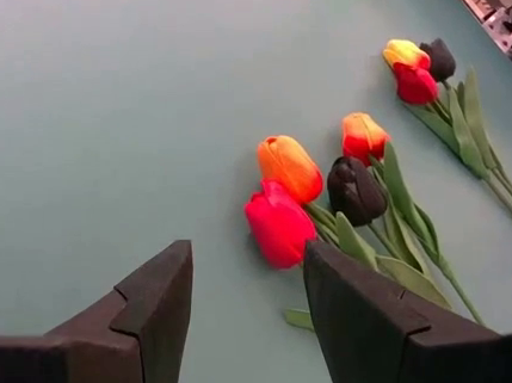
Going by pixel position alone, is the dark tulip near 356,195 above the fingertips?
Yes.
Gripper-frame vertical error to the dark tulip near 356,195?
The up/down move of the end effector in its own frame that lines it up with the dark tulip near 356,195 is 3.0 centimeters down.
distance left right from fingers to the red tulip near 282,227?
Roughly 2.4 centimeters to the right for the red tulip near 282,227.
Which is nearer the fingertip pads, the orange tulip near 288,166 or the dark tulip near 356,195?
Go with the orange tulip.
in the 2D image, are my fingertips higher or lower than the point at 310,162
The fingertips are lower in the 2D image.
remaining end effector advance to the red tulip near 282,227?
9.2 centimeters ahead.
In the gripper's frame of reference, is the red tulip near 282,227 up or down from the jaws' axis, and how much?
The up/down offset of the red tulip near 282,227 from the tool axis, in the end effector's frame, is 3.3 centimeters down.
